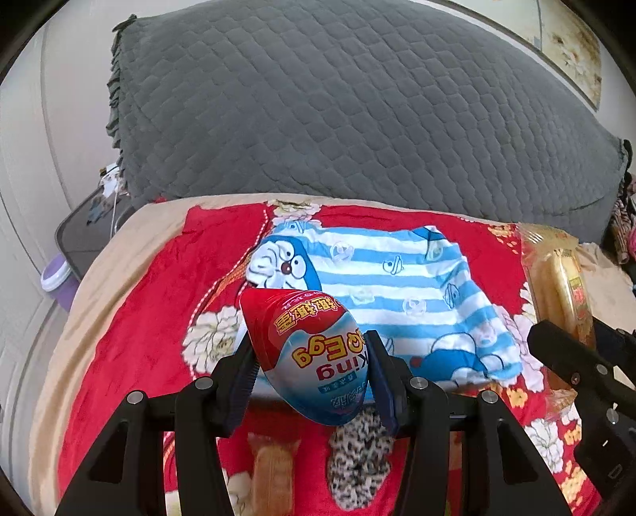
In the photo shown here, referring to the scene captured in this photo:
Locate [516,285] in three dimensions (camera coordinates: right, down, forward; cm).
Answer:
(37.4, 2.5, 34.6)

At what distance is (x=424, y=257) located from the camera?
14.62 inches

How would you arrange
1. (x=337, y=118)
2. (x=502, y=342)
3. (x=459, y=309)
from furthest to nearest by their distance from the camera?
1. (x=337, y=118)
2. (x=459, y=309)
3. (x=502, y=342)

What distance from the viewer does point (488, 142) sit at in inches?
19.48

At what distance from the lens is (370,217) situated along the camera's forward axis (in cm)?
50.4

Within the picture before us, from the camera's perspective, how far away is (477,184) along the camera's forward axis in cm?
59.0

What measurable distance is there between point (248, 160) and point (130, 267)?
0.345 m

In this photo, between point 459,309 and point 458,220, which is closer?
point 459,309

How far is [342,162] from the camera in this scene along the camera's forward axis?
0.594 m

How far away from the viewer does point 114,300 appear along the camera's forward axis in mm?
302

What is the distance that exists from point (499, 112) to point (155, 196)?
94.1cm

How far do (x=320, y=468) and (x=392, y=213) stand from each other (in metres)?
0.496

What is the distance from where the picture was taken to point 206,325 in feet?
0.971

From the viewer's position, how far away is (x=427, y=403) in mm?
63

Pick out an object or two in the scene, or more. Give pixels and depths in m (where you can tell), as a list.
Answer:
- small wrapped snack [274,464]: 0.185 m
- grey quilted cover [338,111]: 0.501 m
- blue-and-white striped cartoon-cat shirt [397,286]: 0.341 m
- purple bin [59,278]
- red floral blanket [139,317]: 0.286 m

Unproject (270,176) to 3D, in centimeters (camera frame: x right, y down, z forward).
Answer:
(-11.1, -23.0, 55.9)

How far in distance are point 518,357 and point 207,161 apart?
66.3 cm

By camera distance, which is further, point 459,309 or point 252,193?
point 252,193
